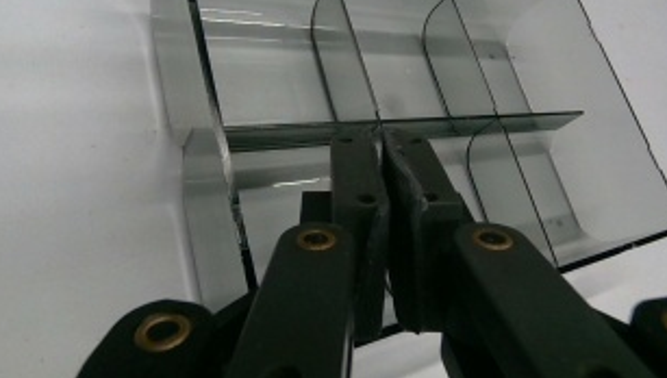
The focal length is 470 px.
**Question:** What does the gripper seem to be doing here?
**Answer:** Reaching toward a compartmented container

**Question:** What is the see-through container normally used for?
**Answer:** Sorting and storing small items

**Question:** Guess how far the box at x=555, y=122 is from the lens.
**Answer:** 212 millimeters.

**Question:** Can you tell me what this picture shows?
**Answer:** A black two-fingered gripper with brass-coloured rings at its joints is held over a clear container split into sections, on a white surface.

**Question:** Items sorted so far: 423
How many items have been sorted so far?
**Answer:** 423 items

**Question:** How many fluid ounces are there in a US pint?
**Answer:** There are 16 US fluid ounces in a US pint.

